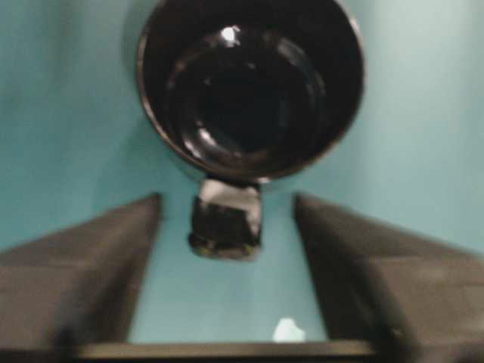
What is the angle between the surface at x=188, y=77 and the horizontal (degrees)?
51
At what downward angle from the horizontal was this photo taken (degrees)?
82
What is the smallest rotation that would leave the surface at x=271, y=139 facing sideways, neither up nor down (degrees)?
69
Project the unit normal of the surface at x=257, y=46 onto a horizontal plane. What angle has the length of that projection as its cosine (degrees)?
30
